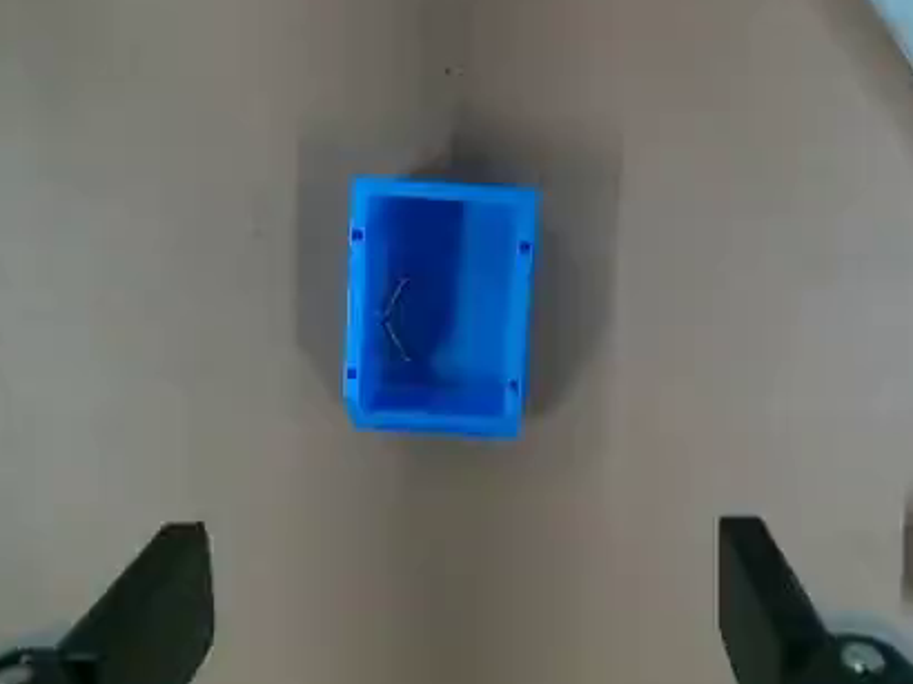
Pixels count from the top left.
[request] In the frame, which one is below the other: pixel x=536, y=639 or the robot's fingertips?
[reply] Pixel x=536, y=639.
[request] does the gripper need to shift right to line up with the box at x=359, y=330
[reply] Nope.
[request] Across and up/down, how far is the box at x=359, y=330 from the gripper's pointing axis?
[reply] Left by 0.092 m, down by 0.057 m.
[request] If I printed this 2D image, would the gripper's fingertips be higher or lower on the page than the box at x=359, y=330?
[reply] Lower.
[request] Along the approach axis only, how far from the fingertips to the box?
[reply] 0.376 m.
